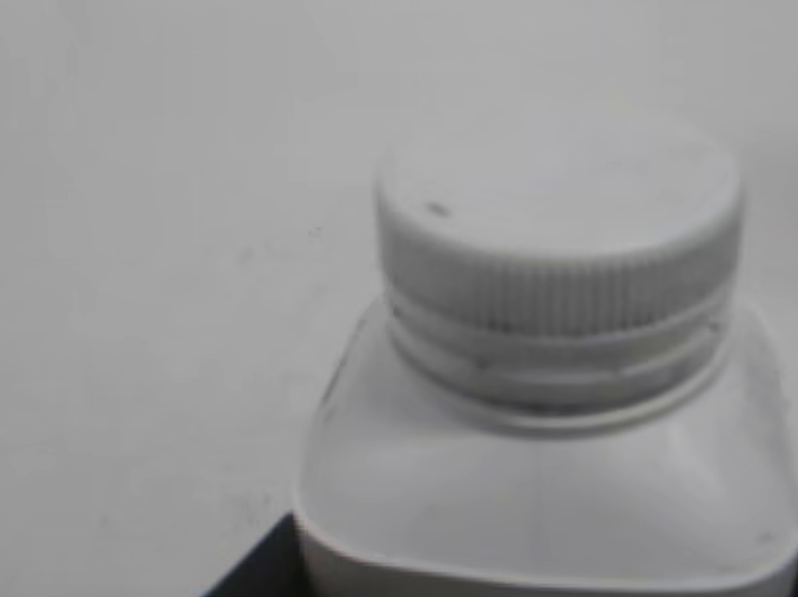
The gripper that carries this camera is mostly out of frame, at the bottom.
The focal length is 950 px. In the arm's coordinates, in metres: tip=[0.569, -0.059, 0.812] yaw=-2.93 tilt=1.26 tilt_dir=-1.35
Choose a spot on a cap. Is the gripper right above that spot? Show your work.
Cap: at (561, 228)
Spot straight below the gripper: (546, 583)
Error right in the picture ≈ 0.002 m
Error up in the picture ≈ 0.006 m
Picture right, in the arm's axes = (cos(yaw), sin(yaw)) = (cos(-2.93), sin(-2.93)) = (-0.978, -0.210)
Picture up, in the arm's axes = (-sin(yaw), cos(yaw)) = (0.210, -0.978)
Move = error right × picture right + error up × picture up = 0.002 × (-0.978, -0.210) + 0.006 × (0.210, -0.978) = (-0.001, -0.006) m
Target = tip + move = (0.569, -0.059) + (-0.001, -0.006) = (0.568, -0.065) m
Distance to move = √((-0.001)² + (-0.006)²) = 0.006 m
Lined up (within 0.02 m)? 0.006 < 0.02, so yes
